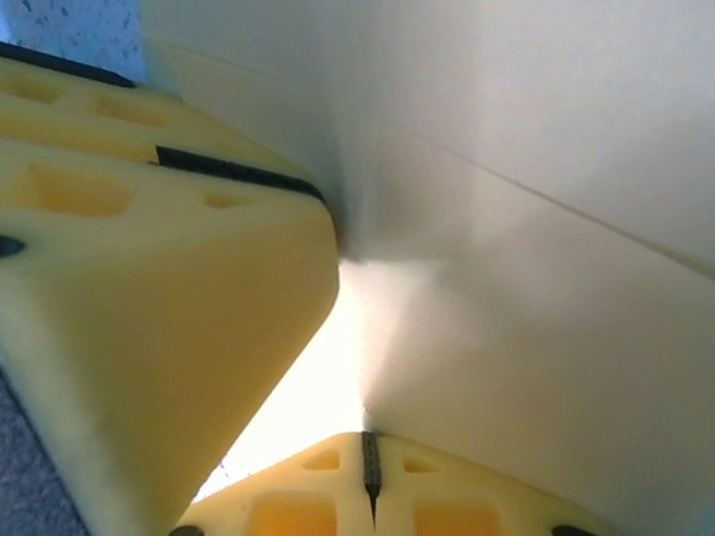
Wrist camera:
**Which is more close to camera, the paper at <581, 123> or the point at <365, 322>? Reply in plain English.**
Looking at the paper at <581, 123> and the point at <365, 322>, the camera sits closer to the paper at <581, 123>.

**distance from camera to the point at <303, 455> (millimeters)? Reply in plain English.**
Relative to the camera, the point at <303, 455> sits at a depth of 81 mm.

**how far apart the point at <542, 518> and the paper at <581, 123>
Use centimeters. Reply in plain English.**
The point at <542, 518> and the paper at <581, 123> sit about 4.4 cm from each other.

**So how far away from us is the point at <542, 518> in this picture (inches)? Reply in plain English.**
The point at <542, 518> has a depth from the camera of 2.5 in.

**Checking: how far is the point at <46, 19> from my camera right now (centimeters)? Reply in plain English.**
The point at <46, 19> has a depth from the camera of 10.3 cm.

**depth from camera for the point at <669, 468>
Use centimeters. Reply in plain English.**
The distance between the lens and the point at <669, 468> is 6.1 cm.

